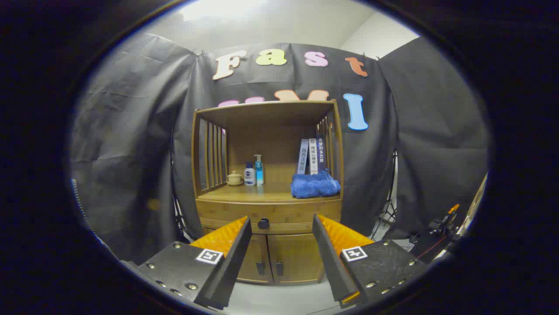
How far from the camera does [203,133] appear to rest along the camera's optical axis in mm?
774

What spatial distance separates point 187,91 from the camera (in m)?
0.73

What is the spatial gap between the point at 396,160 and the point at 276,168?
3.117 feet

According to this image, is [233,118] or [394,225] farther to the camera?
[394,225]

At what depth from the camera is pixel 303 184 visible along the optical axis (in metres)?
0.49

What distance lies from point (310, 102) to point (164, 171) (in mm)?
940

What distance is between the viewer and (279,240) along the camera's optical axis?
46.2 cm

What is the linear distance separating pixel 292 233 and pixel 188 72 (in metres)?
1.38

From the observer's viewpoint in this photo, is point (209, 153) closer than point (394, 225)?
Yes

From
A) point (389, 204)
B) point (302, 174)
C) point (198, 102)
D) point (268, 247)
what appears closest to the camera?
point (268, 247)

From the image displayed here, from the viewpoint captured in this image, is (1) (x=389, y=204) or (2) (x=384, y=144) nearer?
(2) (x=384, y=144)

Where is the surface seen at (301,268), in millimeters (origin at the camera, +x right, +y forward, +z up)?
(83, 471, -543)

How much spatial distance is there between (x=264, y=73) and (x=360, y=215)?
133.0cm

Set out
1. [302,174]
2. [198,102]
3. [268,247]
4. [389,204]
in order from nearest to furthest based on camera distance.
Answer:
[268,247], [302,174], [198,102], [389,204]

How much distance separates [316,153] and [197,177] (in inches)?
20.70

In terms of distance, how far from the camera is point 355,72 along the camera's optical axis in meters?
0.79

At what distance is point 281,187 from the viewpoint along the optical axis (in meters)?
0.67

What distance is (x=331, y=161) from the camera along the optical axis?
1.845ft

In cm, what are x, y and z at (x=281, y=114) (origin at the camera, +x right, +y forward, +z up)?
(-0.5, 60.7, 25.0)

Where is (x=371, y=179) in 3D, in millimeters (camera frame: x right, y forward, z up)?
(611, 845, -125)

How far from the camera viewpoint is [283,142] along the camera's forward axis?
2.694ft

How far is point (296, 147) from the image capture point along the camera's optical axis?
2.698 feet

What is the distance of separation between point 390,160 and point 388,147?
0.12 m
